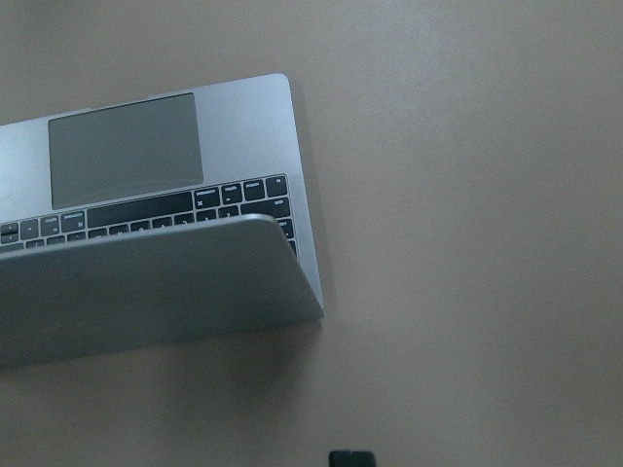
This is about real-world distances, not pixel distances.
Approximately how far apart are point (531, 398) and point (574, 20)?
12.51 inches

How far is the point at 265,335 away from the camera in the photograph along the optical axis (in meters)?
0.365

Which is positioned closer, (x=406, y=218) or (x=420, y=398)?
(x=420, y=398)

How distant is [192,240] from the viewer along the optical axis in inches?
6.74

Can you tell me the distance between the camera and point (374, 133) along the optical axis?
38.5 centimetres

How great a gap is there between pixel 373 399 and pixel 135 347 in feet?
0.637

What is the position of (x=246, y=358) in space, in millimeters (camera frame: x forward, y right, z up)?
(363, -53, -102)

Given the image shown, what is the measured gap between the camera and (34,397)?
37.3 centimetres

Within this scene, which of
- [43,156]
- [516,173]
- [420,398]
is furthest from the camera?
[43,156]

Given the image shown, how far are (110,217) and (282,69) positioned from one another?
198mm

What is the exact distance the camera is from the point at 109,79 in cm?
41.7

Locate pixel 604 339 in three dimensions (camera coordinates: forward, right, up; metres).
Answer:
(0.342, 0.222, -0.082)

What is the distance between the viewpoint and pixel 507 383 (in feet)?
1.124

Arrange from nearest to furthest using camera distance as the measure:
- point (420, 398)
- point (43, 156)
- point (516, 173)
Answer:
point (420, 398) < point (516, 173) < point (43, 156)

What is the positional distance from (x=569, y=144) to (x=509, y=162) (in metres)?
0.051

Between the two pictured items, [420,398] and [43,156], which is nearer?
[420,398]

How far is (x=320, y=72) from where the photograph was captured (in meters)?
0.399

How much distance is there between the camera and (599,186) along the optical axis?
0.361 metres

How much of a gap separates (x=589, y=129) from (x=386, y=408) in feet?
0.917

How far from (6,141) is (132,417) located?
27.1cm

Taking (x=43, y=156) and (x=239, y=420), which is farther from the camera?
(x=43, y=156)

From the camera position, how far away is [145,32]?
0.422 metres

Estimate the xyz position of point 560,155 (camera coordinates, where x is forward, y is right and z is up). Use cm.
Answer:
(36.8, 20.3, 6.3)
